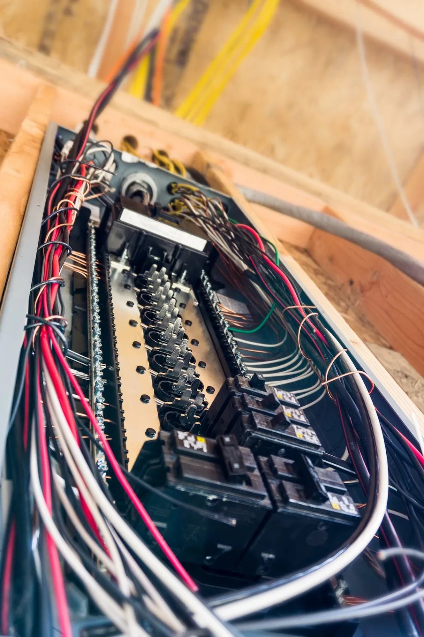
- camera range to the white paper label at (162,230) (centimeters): 66.4
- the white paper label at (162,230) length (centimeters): 10.5
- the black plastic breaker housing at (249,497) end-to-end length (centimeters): 15.9
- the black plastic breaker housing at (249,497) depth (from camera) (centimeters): 38.6
